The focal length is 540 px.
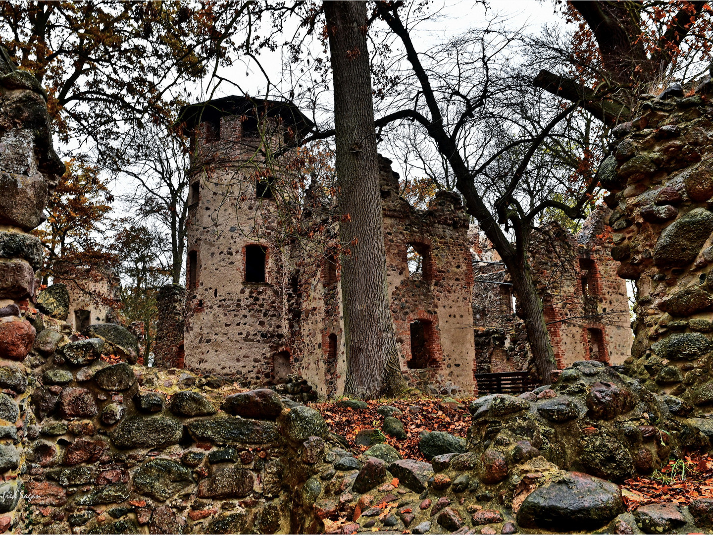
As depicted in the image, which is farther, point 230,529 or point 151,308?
point 151,308

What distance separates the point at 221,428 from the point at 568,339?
1579 cm

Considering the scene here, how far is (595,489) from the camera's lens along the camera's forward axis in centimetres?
305

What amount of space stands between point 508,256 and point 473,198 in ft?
5.07

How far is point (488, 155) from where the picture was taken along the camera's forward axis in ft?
46.0

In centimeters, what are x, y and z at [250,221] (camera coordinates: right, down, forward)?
(-374, -164, 1913)

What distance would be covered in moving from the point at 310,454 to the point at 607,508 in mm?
2319

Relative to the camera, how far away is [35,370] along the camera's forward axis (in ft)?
13.6

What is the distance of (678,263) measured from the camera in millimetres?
4862

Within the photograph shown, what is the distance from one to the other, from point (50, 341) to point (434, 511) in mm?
3167

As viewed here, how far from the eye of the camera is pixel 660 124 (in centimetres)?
524

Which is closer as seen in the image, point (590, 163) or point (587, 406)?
point (587, 406)

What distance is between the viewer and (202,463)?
450 cm

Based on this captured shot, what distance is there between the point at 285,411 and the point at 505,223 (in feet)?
30.2

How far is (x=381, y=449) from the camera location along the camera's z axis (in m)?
4.71

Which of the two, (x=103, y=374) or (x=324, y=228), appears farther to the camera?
(x=324, y=228)

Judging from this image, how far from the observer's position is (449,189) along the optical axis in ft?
54.4

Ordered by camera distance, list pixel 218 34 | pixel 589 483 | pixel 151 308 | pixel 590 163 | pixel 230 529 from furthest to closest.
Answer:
pixel 151 308, pixel 590 163, pixel 218 34, pixel 230 529, pixel 589 483

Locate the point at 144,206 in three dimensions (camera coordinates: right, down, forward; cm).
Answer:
(-868, -249, 2210)

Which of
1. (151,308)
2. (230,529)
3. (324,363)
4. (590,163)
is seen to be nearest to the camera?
(230,529)

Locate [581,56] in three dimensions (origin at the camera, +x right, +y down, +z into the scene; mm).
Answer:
(4410, -4143, 10804)

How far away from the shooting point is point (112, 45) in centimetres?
1116

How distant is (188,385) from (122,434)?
48.4 inches
